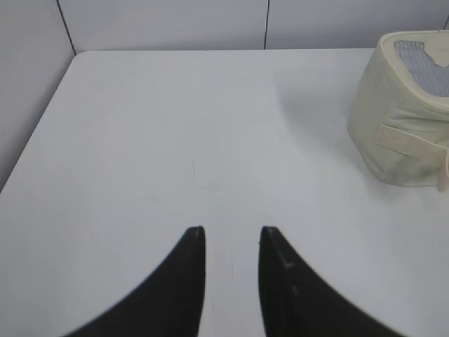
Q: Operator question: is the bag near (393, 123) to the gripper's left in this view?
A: no
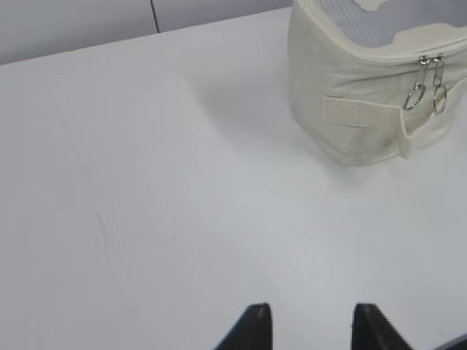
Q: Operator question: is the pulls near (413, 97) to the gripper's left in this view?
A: no
